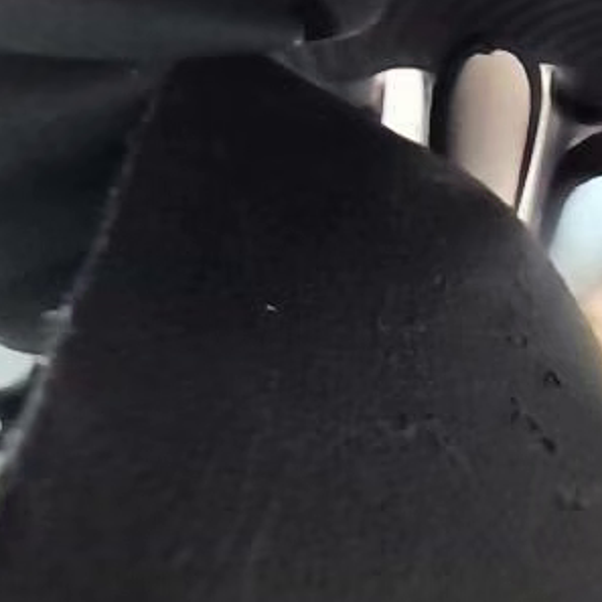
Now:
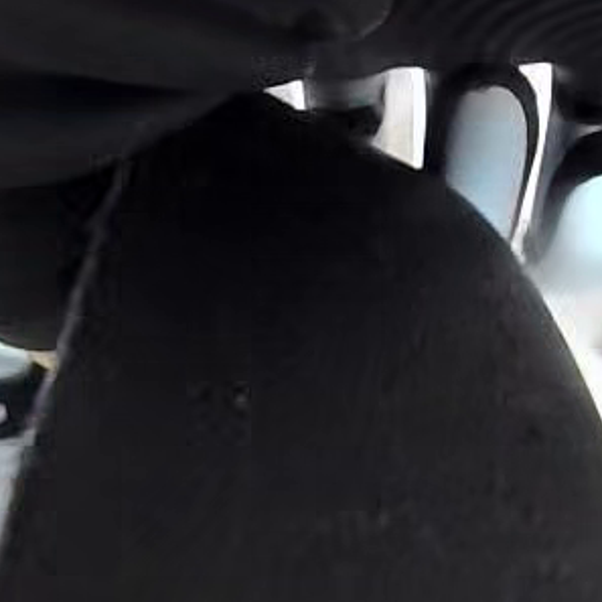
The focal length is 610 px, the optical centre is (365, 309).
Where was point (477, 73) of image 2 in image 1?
moved
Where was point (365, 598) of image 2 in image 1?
on the gripper
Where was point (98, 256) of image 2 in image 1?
on the gripper
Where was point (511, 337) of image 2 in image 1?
on the gripper
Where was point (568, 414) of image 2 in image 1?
on the gripper
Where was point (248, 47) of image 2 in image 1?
on the gripper
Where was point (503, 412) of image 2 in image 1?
on the gripper
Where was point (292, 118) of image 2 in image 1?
on the gripper
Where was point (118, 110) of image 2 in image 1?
on the gripper
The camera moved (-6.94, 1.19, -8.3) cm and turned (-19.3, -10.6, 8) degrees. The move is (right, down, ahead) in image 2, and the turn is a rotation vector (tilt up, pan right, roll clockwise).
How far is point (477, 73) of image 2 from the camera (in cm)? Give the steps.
In image 1: it moved, so can't triangulate
Depth by eye: about 9.6 cm
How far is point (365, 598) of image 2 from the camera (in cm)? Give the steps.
In image 1: it moves with the camera, so can't triangulate
Depth by eye: about 4.8 cm
